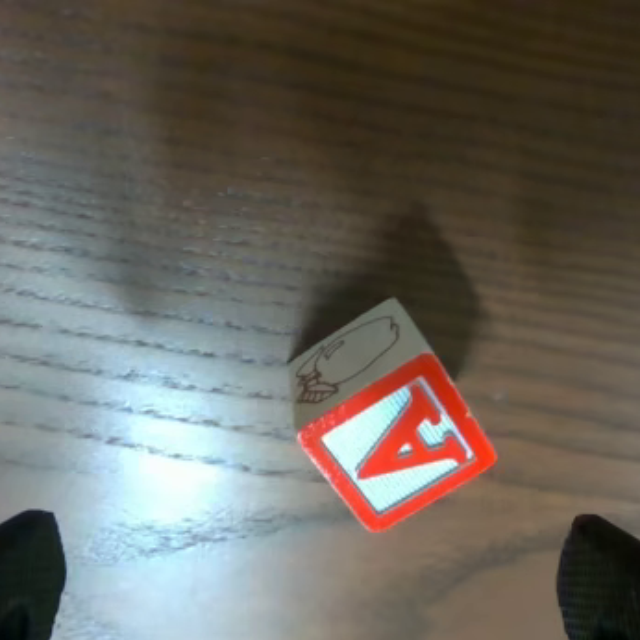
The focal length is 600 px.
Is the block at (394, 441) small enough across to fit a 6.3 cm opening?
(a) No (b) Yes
b
